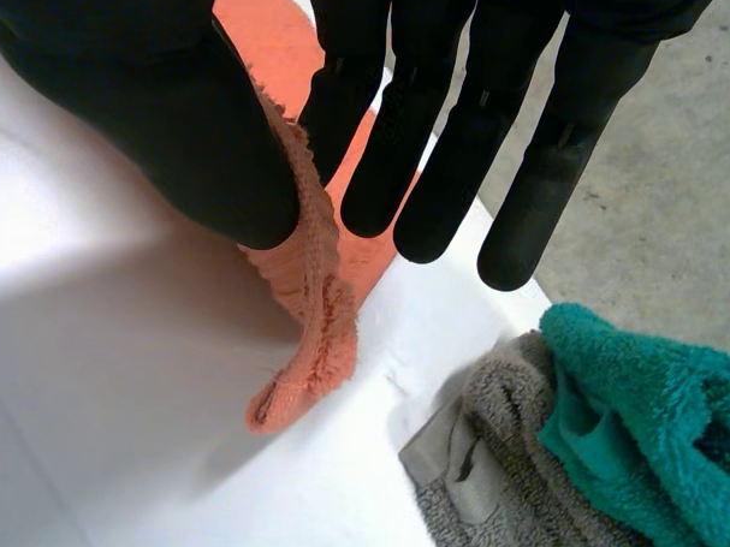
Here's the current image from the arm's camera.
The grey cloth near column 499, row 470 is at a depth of 0.216 m.
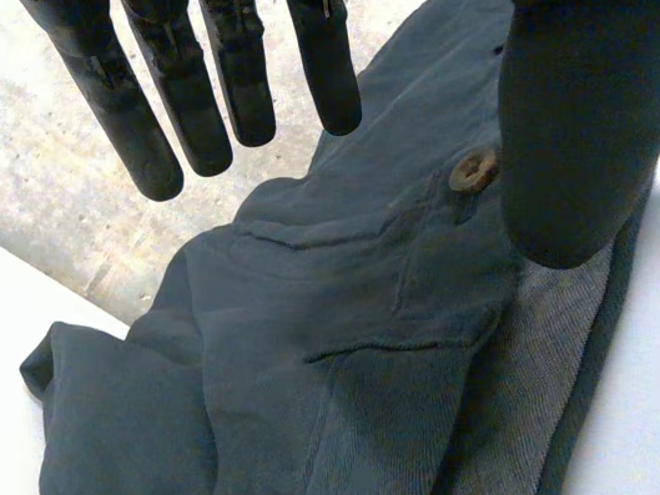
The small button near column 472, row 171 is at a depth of 0.161 m.
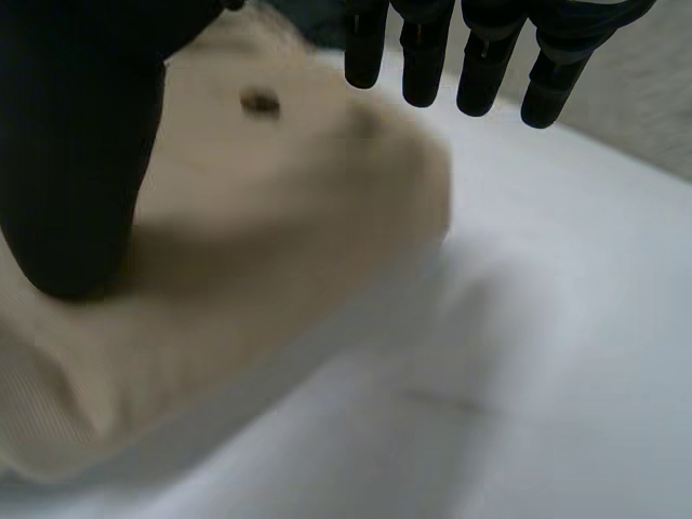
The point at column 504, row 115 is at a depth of 0.517 m.
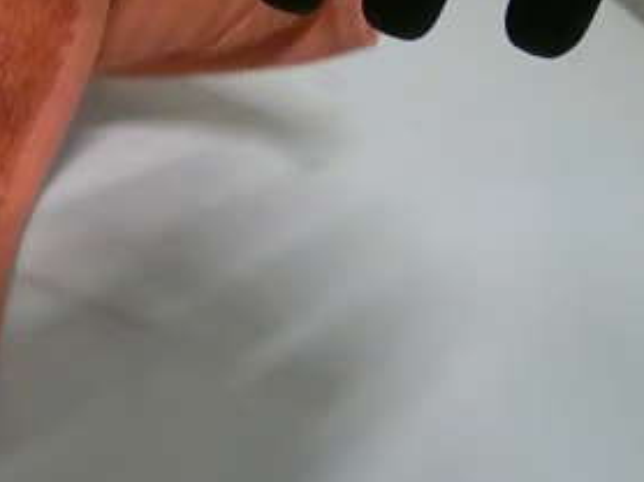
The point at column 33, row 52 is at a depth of 0.218 m.
